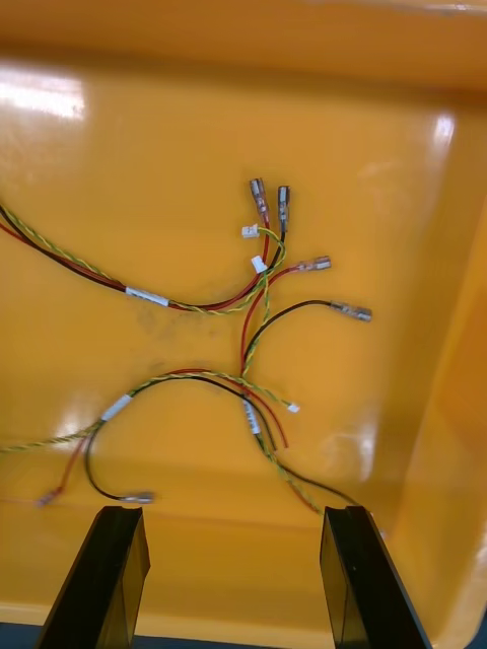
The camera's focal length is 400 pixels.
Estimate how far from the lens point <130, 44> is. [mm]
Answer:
174 millimetres
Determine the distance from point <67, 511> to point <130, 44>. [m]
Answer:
0.273 metres
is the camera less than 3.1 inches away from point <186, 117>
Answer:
Nope
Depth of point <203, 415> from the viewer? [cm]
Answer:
24.3 centimetres
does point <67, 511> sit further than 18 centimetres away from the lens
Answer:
Yep
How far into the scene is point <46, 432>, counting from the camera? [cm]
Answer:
24.9 centimetres
